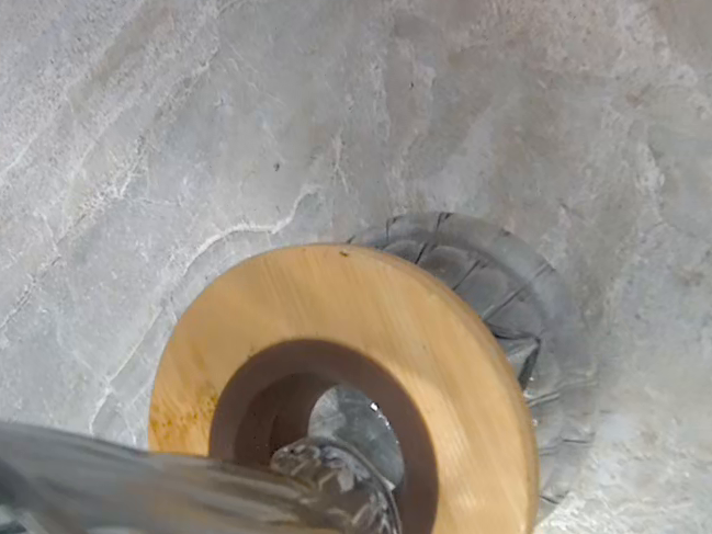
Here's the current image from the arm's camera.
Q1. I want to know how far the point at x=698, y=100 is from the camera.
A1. Approx. 23.5 cm.

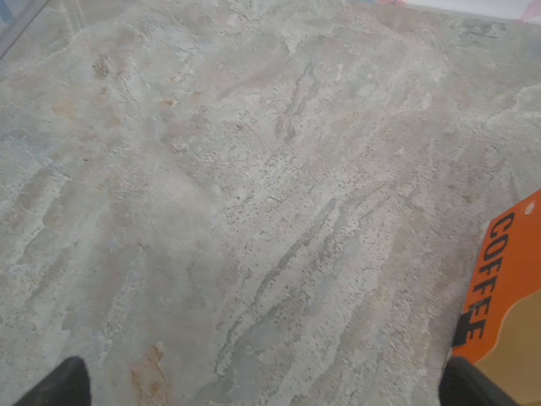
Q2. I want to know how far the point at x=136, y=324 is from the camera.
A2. Approx. 21.8 cm.

